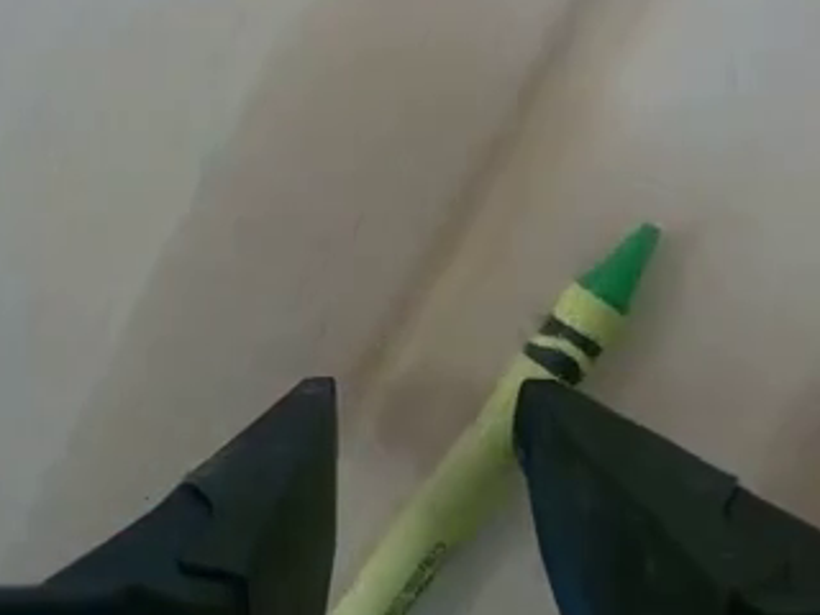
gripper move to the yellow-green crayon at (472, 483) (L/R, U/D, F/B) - 0.5 cm to the right, 1.1 cm down, 0.1 cm forward
